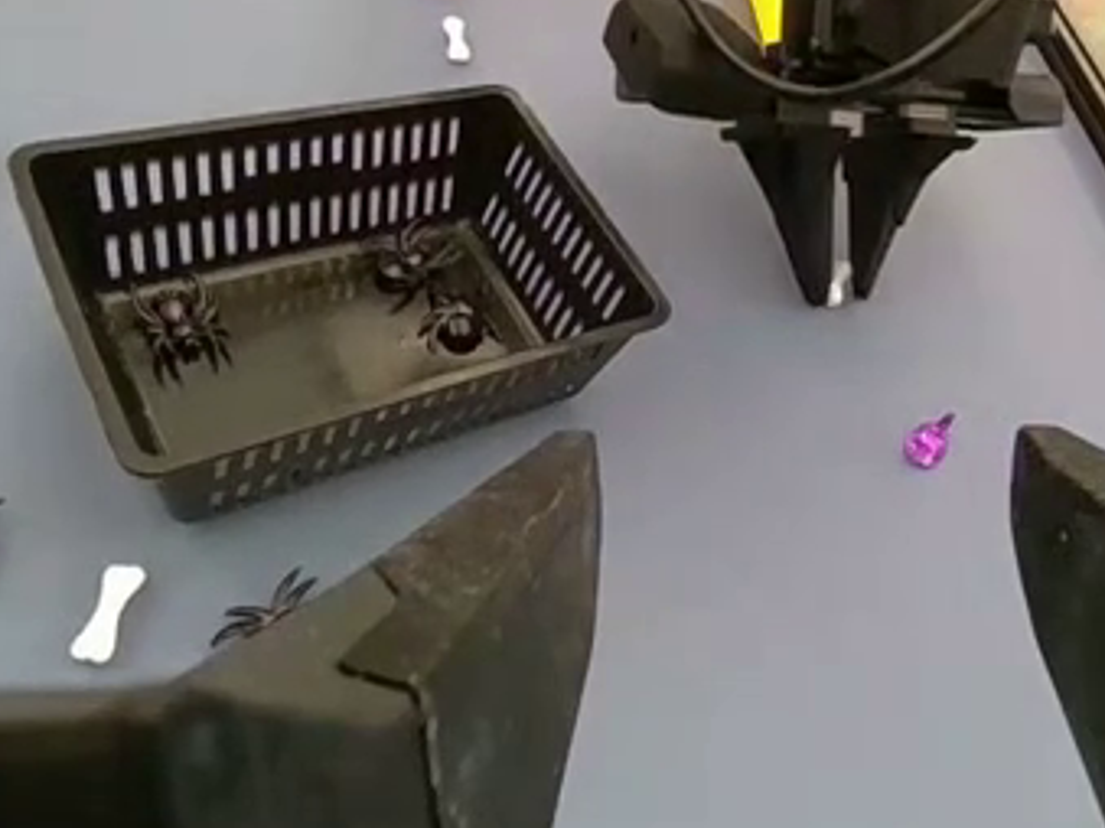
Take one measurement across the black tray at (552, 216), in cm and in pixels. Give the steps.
Physical size ≈ 15.3 cm
Edges: (72, 346), (577, 180)
Size in pixels = √((577 - 72)² + (346 - 180)²) = 532 px
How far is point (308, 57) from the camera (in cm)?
42.6
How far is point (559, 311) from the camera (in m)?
0.360
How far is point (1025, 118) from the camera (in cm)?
43.5
